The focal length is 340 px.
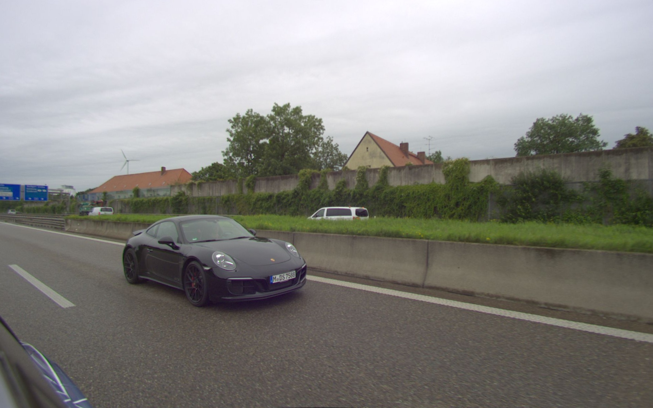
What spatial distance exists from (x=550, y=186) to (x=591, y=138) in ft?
173

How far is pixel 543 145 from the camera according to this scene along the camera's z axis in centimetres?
6589

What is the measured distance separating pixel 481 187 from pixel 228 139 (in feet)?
129

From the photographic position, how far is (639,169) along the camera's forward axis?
2346 cm

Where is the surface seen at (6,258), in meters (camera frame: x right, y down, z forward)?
(-9.53, 1.65, 10.26)

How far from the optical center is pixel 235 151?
50136 mm

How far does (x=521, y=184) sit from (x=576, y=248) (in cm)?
2574

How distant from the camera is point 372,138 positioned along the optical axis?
44066mm

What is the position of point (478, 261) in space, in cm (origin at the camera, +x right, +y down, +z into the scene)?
(255, 93, 552)

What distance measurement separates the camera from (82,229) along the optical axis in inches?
800

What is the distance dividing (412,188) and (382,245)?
1071 inches

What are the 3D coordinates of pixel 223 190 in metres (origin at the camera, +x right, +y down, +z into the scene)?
(-14.81, -1.76, 51.15)

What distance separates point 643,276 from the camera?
424 cm

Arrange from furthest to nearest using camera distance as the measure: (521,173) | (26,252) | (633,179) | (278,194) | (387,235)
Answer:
(278,194)
(521,173)
(633,179)
(26,252)
(387,235)

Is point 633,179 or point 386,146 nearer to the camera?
point 633,179

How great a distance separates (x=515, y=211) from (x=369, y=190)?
1359cm

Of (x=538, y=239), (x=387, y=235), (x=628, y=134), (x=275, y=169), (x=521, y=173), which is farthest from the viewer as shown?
(x=628, y=134)

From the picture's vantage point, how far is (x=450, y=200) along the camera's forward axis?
30525 millimetres

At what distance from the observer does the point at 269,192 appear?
45.2 meters

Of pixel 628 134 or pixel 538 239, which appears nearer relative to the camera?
pixel 538 239

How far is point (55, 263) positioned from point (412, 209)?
1111 inches

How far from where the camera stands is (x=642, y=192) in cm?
2297

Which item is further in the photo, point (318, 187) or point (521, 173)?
point (318, 187)
